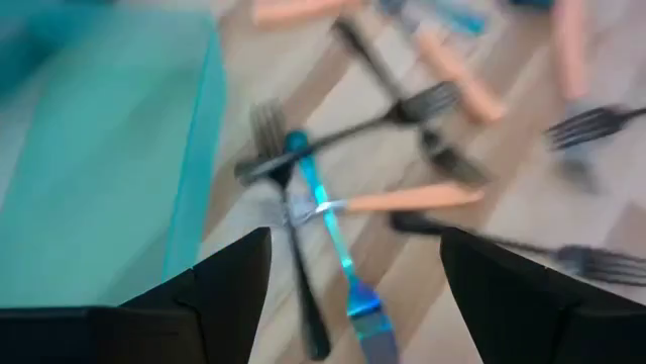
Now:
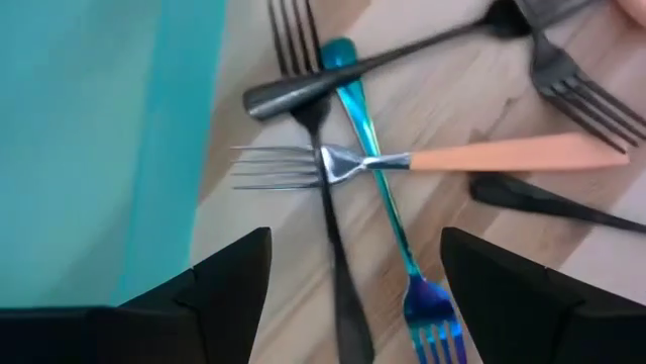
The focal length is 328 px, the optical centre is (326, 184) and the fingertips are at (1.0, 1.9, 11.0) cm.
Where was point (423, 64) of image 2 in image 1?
[351, 143]
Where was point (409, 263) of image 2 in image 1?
[350, 276]
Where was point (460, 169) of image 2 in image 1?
[382, 209]
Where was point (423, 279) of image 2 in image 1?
[361, 289]
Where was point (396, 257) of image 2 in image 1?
[341, 276]
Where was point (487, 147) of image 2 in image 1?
[397, 194]
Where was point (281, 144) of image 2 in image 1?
[261, 197]
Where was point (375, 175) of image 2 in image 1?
[325, 216]
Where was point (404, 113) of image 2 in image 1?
[341, 175]
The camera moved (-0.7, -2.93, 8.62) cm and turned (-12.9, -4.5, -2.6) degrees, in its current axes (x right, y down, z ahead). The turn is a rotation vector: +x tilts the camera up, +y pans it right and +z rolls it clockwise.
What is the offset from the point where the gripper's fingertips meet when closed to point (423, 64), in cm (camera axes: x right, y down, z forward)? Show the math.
In image 1: (351, 143)
Lens distortion: small
Without the rotation = (351, 143) rotated by (12.9, 4.5, 2.6) degrees = (383, 66)
Disparity in x = 383 - 423 = -40 px
Pixels from centre = 383 - 326 = 57 px
Depth = (focal length * move right - pixels from centre * move ahead) / disparity = (328 * (-0.7) - 57 * 8.62) / (-40) = (-229.6 - 491.34) / (-40) = -720.94 / (-40) = 18.0 cm
Right of the camera = (x - centre x) * depth / focal length = (423 - 326) * 18.0 / 328 = 5.3 cm
Down from the camera = (y - centre y) * depth / focal length = (64 - 184) * 18.0 / 328 = -6.6 cm
Offset = (right, down, depth) - fingertips = (5.3, -6.6, 18.0) - (1.0, 1.9, 11.0) = (4.3, -8.5, 7.0) cm
Is that point where the fingertips would close? no
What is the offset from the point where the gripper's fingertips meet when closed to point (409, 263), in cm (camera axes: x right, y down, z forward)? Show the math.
In image 1: (350, 276)
Lens distortion: small
Without the rotation = (350, 276) rotated by (12.9, 4.5, 2.6) degrees = (372, 202)
Disparity in y = 202 - 263 = -61 px
Pixels from centre = 202 - 184 = 18 px
Depth = (focal length * move down - pixels from centre * move ahead) / disparity = (328 * (-2.93) - 18 * 8.62) / (-61) = (-961.04 - 155.16) / (-61) = -1116.2 / (-61) = 18.3 cm
Right of the camera = (x - centre x) * depth / focal length = (409 - 326) * 18.3 / 328 = 4.6 cm
Down from the camera = (y - centre y) * depth / focal length = (263 - 184) * 18.3 / 328 = 4.4 cm
Offset = (right, down, depth) - fingertips = (4.6, 4.4, 18.3) - (1.0, 1.9, 11.0) = (3.6, 2.5, 7.3) cm
Is that point where the fingertips would close? no
